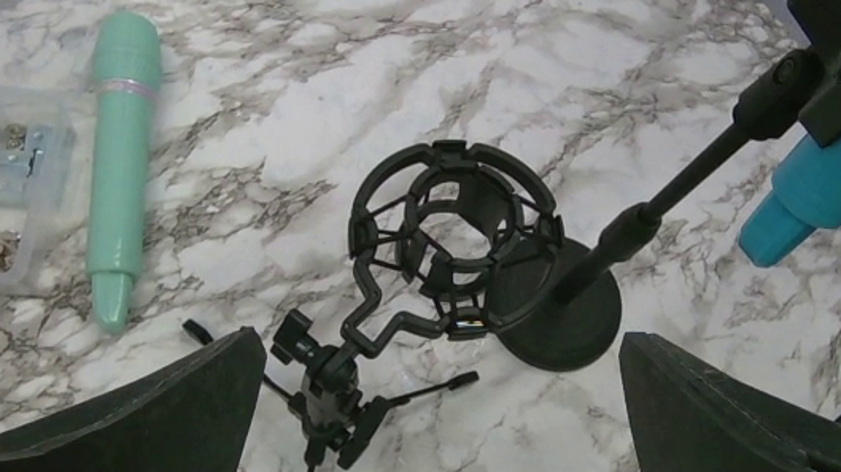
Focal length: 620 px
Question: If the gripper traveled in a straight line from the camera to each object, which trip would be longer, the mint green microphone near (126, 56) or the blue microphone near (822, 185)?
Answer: the mint green microphone

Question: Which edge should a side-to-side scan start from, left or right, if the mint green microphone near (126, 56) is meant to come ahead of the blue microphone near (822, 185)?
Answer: left

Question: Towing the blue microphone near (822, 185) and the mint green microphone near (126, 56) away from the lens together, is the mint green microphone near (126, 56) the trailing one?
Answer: no

